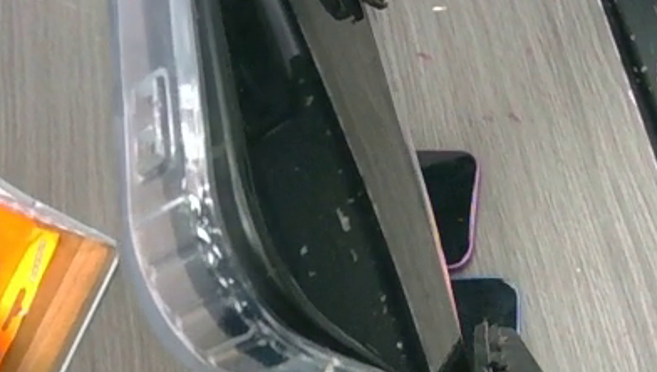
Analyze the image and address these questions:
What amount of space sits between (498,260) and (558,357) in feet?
0.207

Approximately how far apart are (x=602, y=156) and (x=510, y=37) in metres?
0.099

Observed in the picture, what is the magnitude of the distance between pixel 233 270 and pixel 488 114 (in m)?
0.373

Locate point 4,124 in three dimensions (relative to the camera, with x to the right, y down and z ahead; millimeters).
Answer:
(-217, -40, 546)

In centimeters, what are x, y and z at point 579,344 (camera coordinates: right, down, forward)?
(13.0, 8.2, 35.5)

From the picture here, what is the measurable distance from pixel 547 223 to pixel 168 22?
34.0cm

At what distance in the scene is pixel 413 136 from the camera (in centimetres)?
43.7

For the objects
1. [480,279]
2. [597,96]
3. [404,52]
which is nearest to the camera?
[480,279]

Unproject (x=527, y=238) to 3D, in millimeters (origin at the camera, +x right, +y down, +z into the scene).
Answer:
(110, 29, 388)

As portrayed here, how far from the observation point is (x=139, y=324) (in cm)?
44.9

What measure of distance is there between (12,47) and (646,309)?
0.473 metres

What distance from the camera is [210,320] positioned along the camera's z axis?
0.237ft

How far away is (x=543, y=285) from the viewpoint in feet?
1.228

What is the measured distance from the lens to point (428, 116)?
1.441 feet

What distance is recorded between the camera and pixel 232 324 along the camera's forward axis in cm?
7.2

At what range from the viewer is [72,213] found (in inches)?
19.52

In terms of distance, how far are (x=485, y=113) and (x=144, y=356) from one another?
24.5 cm

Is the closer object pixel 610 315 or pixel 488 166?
pixel 610 315

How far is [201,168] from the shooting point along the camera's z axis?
7.4 centimetres

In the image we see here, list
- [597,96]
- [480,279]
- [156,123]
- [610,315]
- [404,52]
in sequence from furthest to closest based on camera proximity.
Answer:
1. [404,52]
2. [597,96]
3. [480,279]
4. [610,315]
5. [156,123]

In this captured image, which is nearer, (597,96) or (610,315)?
(610,315)

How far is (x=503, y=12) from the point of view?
0.452 metres

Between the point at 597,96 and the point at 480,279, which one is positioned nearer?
the point at 480,279
